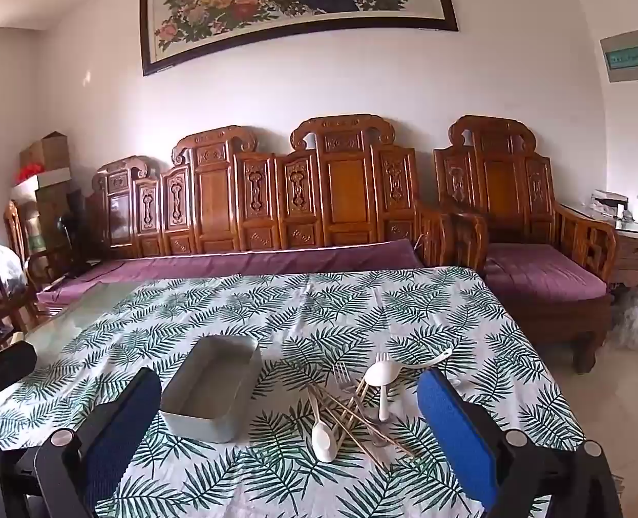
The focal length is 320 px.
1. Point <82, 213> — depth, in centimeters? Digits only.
176.1
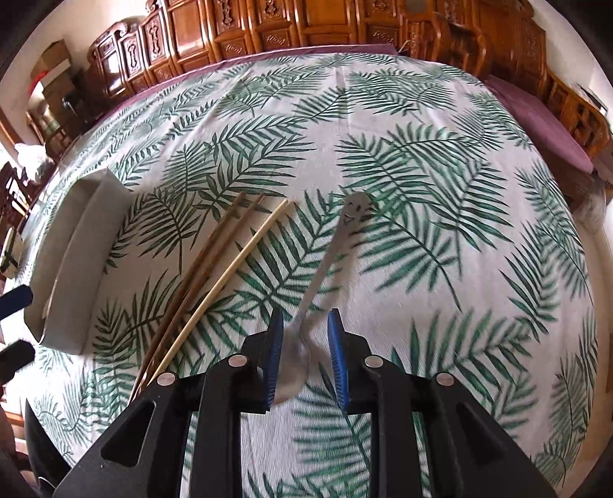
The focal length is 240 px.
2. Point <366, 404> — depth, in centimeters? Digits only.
6.5
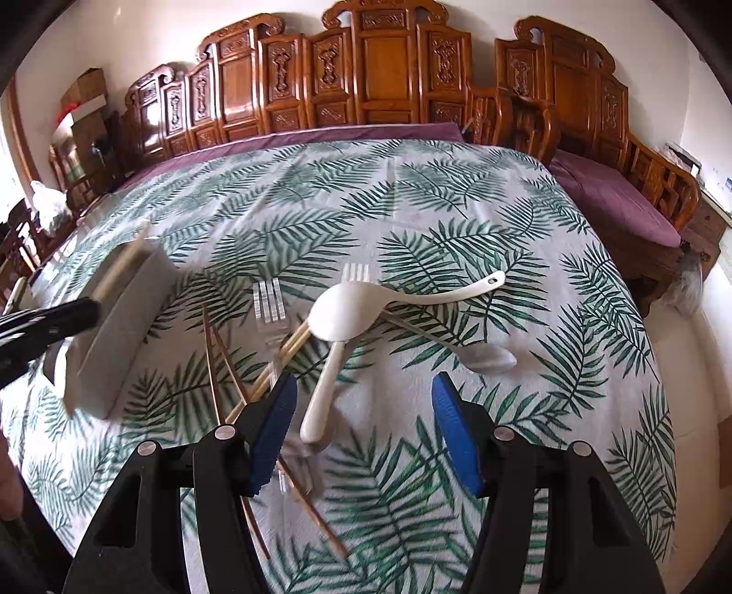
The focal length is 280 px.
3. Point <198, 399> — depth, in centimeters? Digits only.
18.8
